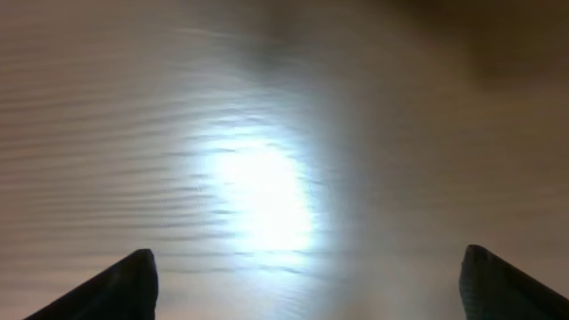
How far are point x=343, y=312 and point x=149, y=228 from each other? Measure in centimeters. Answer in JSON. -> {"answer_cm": 10.2}
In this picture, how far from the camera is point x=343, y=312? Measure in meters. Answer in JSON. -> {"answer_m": 0.190}
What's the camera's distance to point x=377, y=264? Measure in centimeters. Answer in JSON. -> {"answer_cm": 17.4}
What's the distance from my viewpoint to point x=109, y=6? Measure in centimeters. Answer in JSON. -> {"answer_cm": 13.5}
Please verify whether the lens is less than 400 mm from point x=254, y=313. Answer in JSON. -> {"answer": true}
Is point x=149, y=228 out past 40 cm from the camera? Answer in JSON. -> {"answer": false}
